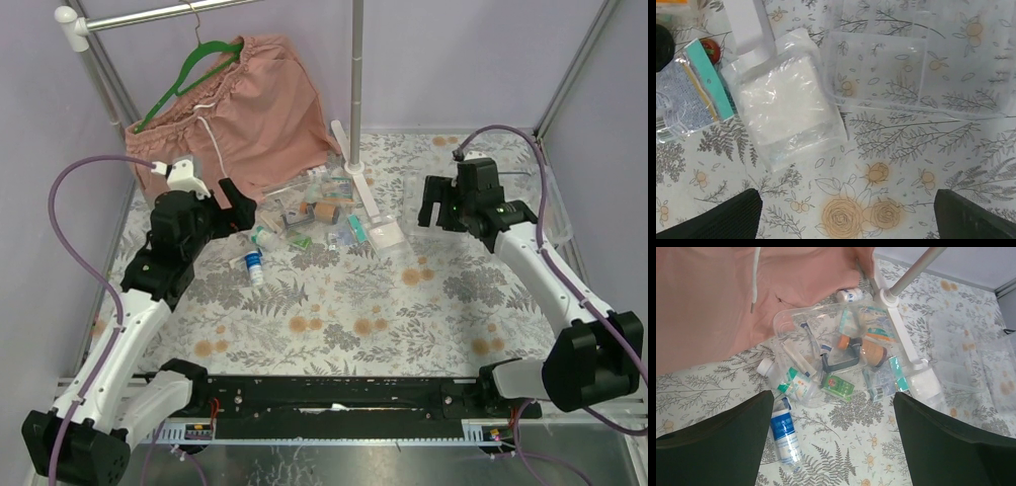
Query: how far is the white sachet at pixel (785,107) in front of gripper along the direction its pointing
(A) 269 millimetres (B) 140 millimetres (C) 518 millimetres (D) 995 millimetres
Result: B
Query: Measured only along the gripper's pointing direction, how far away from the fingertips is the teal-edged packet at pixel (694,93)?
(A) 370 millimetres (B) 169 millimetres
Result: B
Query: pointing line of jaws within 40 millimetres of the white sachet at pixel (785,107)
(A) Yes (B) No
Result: B
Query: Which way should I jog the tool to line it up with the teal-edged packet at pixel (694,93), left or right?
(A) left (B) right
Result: A
